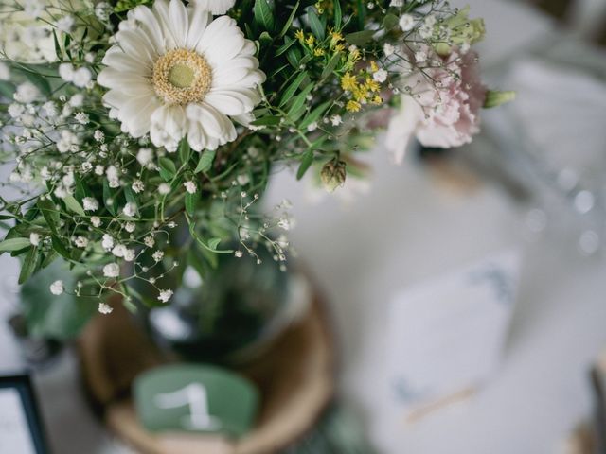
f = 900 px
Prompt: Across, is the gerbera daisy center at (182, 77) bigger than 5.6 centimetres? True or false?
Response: False

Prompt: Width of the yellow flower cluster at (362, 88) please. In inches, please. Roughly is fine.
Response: 1 inch

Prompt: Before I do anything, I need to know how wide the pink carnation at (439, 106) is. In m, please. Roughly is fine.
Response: 0.07 metres

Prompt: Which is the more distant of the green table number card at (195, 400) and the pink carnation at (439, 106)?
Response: The green table number card

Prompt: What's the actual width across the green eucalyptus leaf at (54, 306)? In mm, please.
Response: 49 millimetres

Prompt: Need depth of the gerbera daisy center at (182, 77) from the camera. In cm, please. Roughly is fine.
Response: 47 centimetres

